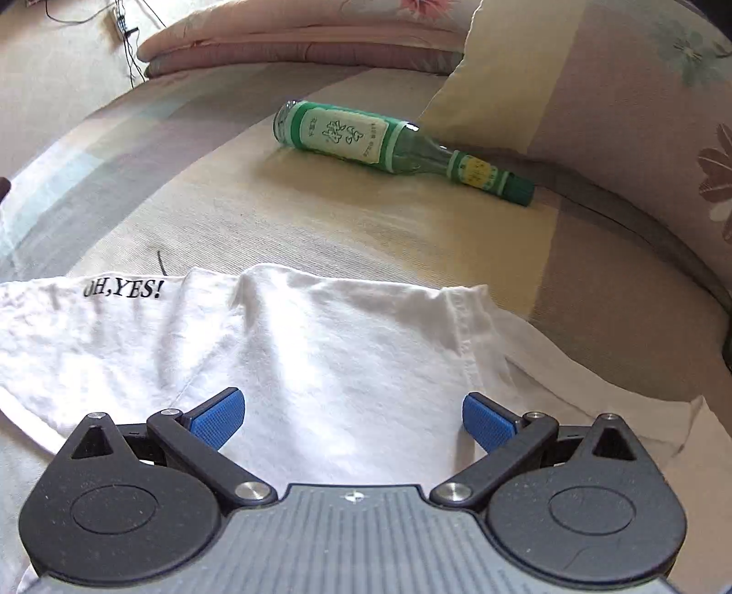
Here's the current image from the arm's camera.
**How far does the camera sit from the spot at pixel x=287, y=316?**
19.3 cm

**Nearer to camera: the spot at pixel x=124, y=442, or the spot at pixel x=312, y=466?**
The spot at pixel x=124, y=442

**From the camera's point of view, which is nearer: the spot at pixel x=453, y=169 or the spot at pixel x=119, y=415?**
The spot at pixel x=119, y=415

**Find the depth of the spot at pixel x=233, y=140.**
34.1 cm

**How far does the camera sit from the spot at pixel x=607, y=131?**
16.8 cm

